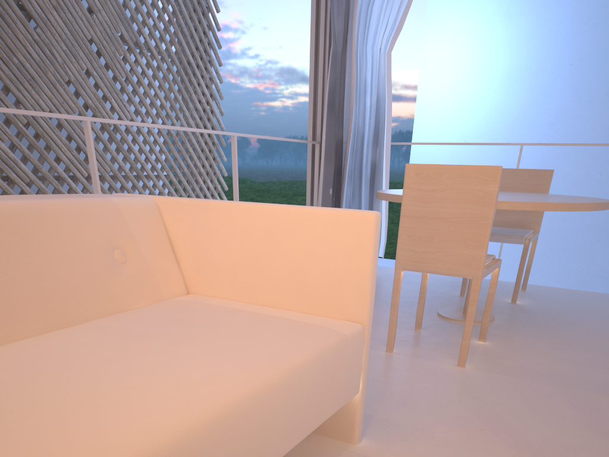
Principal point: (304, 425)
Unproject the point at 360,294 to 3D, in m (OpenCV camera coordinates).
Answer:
(0.08, -0.18, 0.68)

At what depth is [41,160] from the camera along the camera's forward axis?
275cm

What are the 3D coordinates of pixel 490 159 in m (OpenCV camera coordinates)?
(2.68, -3.82, 7.05)

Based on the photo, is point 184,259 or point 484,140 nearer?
point 184,259

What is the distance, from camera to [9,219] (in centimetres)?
60

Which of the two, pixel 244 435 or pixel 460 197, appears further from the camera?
pixel 460 197

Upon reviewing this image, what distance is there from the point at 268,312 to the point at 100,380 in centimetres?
32

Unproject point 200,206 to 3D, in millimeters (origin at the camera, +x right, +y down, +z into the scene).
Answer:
(-162, -339, 758)

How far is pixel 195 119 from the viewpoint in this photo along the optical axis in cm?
379

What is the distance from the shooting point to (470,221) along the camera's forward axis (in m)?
0.99

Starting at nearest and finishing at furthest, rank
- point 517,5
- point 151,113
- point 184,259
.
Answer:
point 184,259 < point 151,113 < point 517,5

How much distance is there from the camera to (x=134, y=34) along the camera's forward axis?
3089 mm

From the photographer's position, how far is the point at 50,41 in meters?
2.60

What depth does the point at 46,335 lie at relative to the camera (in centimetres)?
60

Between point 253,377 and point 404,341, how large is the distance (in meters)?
0.85

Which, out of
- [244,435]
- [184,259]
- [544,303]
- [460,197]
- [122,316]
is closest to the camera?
[244,435]

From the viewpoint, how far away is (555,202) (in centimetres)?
109

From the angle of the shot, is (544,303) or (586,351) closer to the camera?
(586,351)

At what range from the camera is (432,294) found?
5.78 ft

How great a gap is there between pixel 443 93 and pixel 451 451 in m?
8.06

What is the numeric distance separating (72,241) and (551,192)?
7831mm

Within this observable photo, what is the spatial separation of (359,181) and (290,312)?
1.54 m

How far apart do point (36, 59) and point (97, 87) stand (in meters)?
0.48
